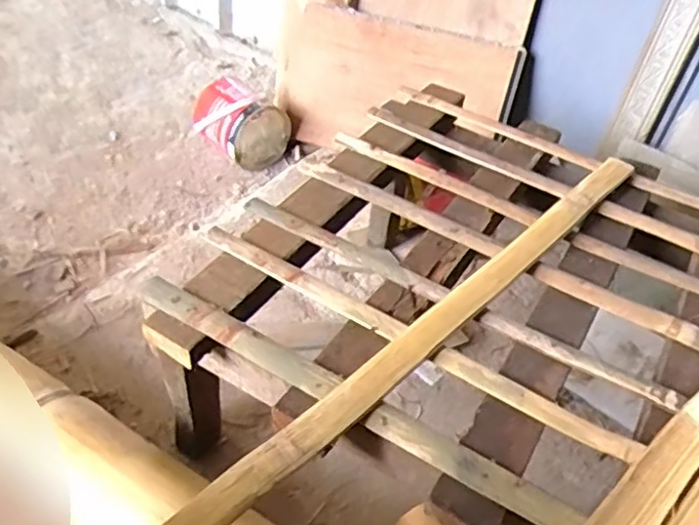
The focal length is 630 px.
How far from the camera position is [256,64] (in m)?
1.80

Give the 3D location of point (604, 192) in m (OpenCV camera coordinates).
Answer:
(0.336, -0.092, 0.828)

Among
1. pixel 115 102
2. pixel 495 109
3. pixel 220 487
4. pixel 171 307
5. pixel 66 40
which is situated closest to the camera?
pixel 220 487

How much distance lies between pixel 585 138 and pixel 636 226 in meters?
0.51

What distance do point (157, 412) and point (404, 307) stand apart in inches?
17.50

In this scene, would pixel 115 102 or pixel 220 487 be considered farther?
pixel 115 102

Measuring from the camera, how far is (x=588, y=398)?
100.2 cm

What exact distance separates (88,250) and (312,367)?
0.76m

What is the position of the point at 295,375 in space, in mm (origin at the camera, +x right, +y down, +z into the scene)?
(-52, 109, 613)

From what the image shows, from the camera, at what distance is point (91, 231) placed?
3.993 feet

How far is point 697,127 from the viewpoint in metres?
1.12

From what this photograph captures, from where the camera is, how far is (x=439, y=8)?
1.31 m

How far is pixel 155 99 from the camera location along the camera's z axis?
1.60 m

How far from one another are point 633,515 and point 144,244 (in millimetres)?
971

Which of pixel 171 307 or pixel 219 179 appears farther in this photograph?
pixel 219 179

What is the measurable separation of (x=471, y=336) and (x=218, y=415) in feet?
1.44

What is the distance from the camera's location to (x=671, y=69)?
1105mm

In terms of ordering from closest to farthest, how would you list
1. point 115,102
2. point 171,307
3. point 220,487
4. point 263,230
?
point 220,487 → point 171,307 → point 263,230 → point 115,102

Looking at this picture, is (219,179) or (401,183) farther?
(219,179)

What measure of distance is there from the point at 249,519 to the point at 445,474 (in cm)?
26.5

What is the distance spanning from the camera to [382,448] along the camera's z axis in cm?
61.0

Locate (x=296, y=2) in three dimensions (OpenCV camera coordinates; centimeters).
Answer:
(-12.1, -59.7, 144.9)

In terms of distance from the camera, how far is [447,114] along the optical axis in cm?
100.7
